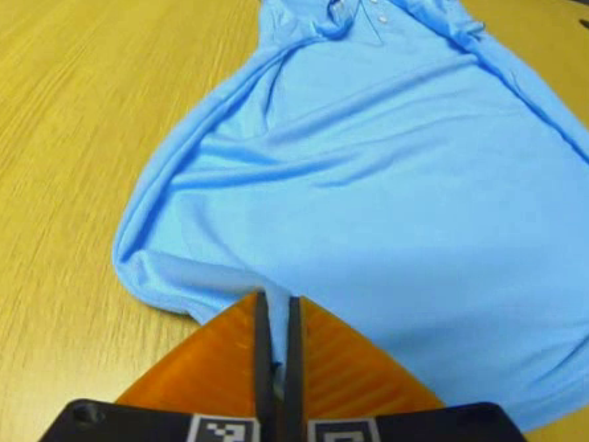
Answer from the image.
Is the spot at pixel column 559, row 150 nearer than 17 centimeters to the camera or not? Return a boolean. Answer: False
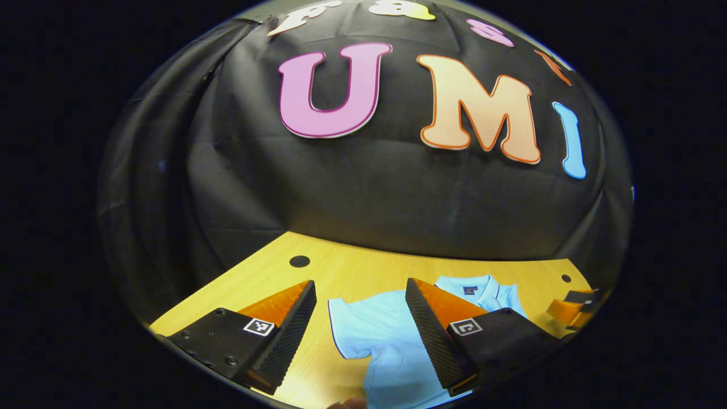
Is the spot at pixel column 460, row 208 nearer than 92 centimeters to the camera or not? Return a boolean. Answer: True
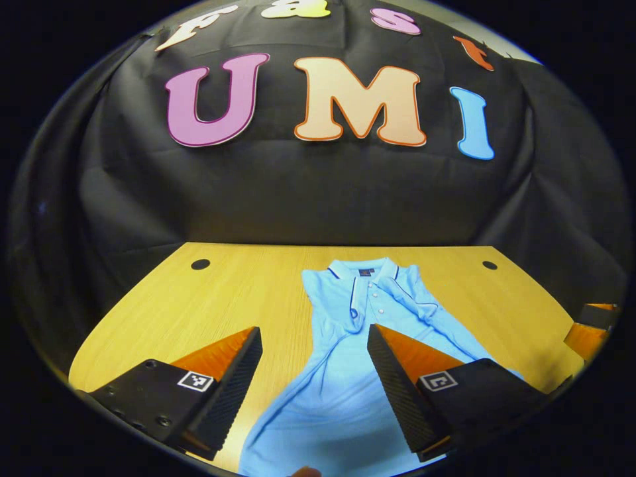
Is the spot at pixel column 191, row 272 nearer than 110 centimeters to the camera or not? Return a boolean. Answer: True
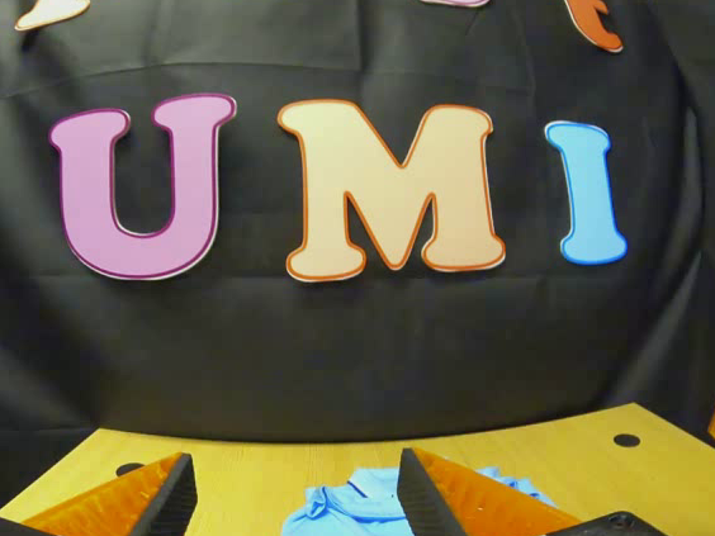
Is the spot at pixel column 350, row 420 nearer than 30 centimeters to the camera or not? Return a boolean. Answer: False
